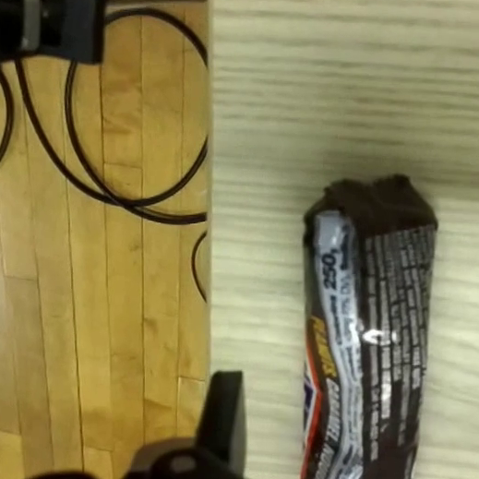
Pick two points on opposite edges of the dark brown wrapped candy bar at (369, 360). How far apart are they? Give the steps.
Real span ~ 3.1 cm
Edges: (306, 357), (426, 364)
Span in pixels = sqrt((426 - 306)**2 + (364 - 357)**2) = 120 px
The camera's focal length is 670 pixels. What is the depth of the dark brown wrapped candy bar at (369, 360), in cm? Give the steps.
Distance from the camera = focal length * real span / span in pixels = 670 * 3.1 / 120 = 17.3 cm
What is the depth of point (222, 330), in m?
0.20
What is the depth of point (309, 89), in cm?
16.9
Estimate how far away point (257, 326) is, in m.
0.20
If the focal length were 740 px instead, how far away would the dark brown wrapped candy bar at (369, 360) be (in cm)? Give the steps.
Distance from the camera = focal length * real span / span in pixels = 740 * 3.1 / 120 = 19.1 cm
